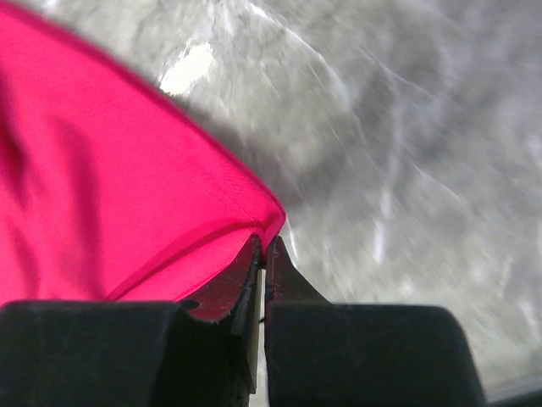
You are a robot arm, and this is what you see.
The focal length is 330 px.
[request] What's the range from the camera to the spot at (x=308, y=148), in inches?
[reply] 5.8 inches
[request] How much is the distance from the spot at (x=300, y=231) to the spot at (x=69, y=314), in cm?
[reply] 14.0 centimeters
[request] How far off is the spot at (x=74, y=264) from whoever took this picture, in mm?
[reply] 188 millimeters
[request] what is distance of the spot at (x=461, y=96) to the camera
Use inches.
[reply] 5.1 inches
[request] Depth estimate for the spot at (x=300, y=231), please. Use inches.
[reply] 6.7 inches
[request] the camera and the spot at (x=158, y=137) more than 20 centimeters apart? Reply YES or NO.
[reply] NO
